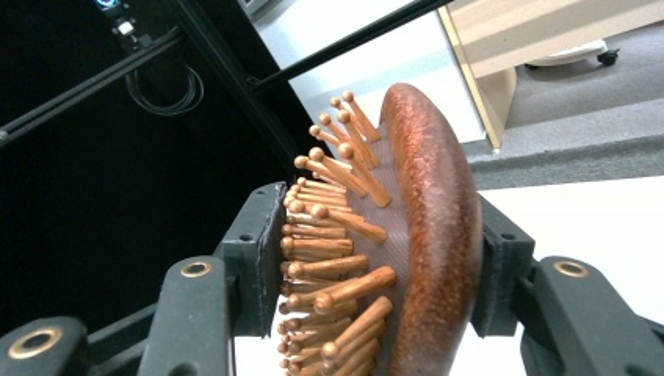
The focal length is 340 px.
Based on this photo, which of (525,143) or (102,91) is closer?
(102,91)

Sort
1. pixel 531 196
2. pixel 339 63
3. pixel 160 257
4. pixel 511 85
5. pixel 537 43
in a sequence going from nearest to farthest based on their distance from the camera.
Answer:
pixel 531 196 → pixel 537 43 → pixel 160 257 → pixel 339 63 → pixel 511 85

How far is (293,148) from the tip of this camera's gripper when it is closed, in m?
1.396

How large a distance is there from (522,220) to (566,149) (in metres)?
1.105

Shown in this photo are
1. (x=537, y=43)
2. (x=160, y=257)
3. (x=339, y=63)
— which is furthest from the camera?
(x=339, y=63)

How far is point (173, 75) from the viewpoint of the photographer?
1.320 metres

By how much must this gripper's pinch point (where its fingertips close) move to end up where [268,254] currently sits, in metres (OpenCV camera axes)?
(-0.024, 0.010, -0.028)

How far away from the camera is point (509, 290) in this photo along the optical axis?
8.1cm

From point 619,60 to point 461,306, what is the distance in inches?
72.12

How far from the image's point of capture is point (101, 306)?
3.690 feet

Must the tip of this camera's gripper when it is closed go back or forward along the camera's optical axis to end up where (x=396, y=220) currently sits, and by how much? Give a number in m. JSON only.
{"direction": "back", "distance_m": 0.028}

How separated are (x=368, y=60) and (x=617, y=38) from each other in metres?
1.093

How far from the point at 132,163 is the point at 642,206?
52.96 inches

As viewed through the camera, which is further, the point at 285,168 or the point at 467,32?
the point at 285,168

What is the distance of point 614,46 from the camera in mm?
1415

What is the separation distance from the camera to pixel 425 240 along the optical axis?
0.066 m

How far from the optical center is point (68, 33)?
1093mm

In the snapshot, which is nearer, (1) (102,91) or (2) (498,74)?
(1) (102,91)

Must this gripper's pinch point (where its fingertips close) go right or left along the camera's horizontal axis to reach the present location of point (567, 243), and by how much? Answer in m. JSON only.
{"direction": "right", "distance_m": 0.173}

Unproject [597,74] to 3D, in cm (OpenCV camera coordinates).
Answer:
(109.5, -46.6, 138.7)

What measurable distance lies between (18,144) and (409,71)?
129.5 centimetres

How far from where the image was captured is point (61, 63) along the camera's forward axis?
3.534 feet

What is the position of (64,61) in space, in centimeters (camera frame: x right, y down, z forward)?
(-85.3, -40.3, 108.2)

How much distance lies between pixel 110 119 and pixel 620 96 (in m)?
1.818

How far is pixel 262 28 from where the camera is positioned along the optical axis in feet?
4.837

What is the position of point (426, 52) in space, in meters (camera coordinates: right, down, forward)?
(0.348, -0.492, 1.233)

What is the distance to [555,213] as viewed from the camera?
296 millimetres
